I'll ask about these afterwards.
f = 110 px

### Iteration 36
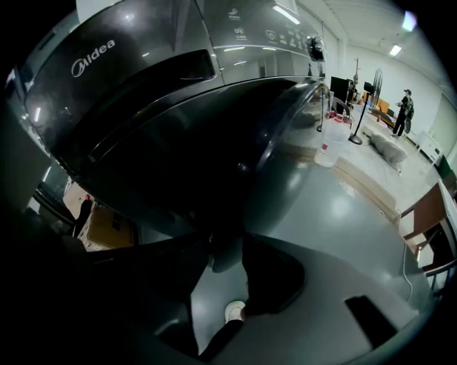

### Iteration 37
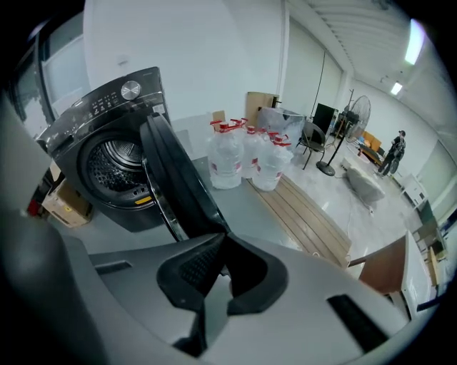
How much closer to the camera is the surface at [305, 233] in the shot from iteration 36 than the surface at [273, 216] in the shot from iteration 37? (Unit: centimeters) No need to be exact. 23
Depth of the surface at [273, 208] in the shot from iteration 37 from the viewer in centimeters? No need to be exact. 93
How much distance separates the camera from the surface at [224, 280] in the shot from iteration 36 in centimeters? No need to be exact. 52
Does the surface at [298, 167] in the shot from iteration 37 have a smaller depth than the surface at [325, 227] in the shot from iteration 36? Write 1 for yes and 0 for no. 0
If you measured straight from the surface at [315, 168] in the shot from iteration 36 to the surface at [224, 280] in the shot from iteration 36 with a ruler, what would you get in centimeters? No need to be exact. 114
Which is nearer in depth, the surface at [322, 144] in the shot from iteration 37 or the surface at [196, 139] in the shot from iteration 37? surface at [196, 139] in the shot from iteration 37
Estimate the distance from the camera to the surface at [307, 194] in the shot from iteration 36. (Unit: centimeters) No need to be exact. 71
